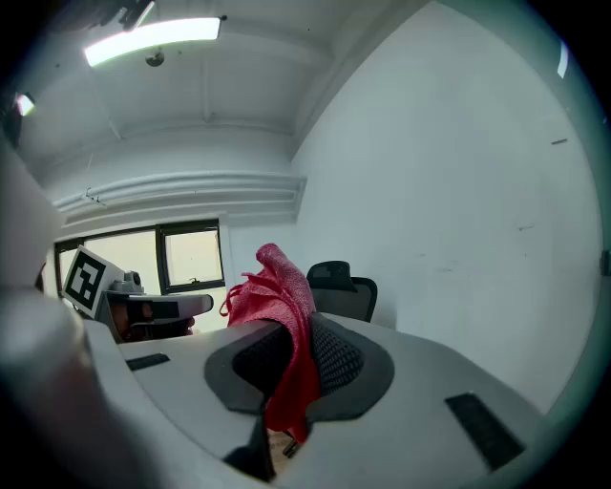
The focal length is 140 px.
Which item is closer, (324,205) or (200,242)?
(324,205)

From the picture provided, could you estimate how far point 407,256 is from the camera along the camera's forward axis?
70.0 centimetres

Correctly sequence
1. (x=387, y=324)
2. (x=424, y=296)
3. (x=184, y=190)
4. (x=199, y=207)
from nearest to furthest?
(x=424, y=296) < (x=387, y=324) < (x=184, y=190) < (x=199, y=207)

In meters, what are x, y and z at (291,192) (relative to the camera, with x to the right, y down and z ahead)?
(-0.190, -0.718, 2.009)

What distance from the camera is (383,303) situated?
853 millimetres

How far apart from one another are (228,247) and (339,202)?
137.8cm

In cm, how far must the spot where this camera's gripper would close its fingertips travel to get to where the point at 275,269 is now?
3.7

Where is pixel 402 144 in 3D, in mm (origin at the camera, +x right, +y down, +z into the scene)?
(542, -542, 620)

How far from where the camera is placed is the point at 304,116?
5.396 ft

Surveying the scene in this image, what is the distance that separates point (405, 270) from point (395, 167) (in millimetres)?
591

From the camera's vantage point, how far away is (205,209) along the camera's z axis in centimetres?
160.4

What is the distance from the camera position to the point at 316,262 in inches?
63.40

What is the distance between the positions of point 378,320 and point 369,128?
4.384 feet

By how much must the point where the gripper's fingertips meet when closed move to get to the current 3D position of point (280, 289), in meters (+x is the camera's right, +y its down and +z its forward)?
(-0.013, -0.015, 0.004)

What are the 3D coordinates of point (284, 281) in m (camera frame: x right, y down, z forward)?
(-0.017, 0.031, 0.113)

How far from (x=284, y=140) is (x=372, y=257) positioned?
218.8cm

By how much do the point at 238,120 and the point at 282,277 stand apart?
2618 mm

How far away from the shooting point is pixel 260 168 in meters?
1.801

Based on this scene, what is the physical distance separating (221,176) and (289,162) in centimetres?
111.0

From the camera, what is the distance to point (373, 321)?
924 millimetres

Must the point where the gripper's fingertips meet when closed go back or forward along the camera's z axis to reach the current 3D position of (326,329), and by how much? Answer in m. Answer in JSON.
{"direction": "back", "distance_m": 0.025}

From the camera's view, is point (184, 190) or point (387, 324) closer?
point (387, 324)

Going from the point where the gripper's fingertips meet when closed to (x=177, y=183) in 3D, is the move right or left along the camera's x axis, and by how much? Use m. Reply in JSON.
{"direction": "left", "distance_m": 1.275}

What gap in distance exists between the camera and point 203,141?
1.490m

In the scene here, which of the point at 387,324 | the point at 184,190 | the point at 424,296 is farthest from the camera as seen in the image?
the point at 184,190

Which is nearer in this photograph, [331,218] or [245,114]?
[331,218]

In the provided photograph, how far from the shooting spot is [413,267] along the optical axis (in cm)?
66.7
